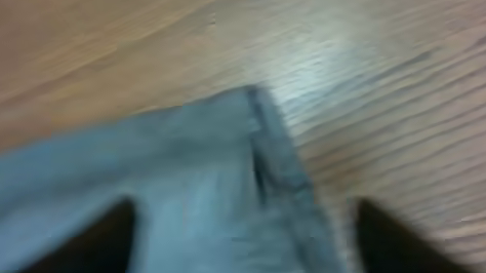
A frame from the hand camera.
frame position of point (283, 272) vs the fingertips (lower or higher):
lower
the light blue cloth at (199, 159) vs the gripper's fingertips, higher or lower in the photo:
higher
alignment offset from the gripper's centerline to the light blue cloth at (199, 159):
40 mm left, 97 mm down
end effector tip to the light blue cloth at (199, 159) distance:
191 mm
